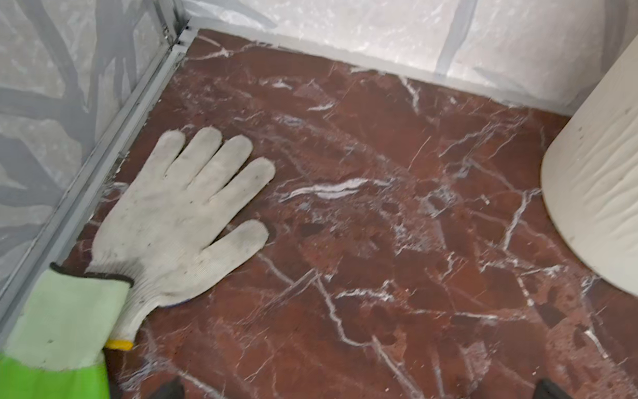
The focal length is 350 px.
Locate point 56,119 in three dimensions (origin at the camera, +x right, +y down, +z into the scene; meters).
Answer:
(-0.271, -0.078, 0.400)

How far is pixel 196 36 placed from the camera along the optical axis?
19.00 inches

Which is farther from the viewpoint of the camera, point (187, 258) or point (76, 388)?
point (187, 258)

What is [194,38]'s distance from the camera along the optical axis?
482mm

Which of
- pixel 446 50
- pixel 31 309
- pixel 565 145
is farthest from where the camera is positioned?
pixel 446 50

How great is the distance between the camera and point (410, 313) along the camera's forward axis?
0.324m

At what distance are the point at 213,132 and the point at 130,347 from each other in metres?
0.211

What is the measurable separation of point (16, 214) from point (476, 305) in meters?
0.458

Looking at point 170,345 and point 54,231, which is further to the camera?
point 54,231

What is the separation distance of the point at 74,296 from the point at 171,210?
98 millimetres

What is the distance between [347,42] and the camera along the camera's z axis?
49.9 cm

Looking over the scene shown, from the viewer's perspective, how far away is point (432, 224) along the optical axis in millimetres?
367

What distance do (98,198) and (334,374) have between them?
0.911ft

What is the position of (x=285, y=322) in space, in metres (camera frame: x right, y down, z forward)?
(-0.028, 0.103, 0.320)

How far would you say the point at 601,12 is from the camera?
1.239 ft

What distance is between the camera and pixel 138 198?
14.28 inches

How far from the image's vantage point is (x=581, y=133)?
32.7 centimetres

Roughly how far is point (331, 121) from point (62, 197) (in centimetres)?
31.3

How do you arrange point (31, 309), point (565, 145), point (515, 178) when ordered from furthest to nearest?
point (515, 178) → point (565, 145) → point (31, 309)

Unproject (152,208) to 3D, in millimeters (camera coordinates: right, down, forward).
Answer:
(-158, 8, 359)

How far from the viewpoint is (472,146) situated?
1.365 ft

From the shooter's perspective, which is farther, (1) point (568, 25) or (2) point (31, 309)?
(1) point (568, 25)

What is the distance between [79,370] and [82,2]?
0.343m
